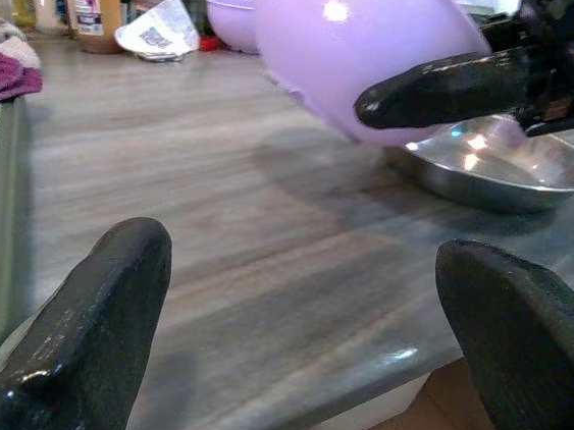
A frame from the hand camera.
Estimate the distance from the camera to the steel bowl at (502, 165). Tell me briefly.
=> Its depth is about 13 in.
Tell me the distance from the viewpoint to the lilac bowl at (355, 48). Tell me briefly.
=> Close to 7 in.
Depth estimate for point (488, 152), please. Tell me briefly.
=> 14 in from the camera.
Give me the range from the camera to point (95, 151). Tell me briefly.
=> 11 in or so.
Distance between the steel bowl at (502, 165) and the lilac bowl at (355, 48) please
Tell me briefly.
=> About 8 in, straight-line.
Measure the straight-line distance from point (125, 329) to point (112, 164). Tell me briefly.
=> Approximately 9 in.
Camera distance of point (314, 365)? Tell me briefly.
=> Around 6 in.
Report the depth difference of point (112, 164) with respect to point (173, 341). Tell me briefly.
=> Close to 4 in.
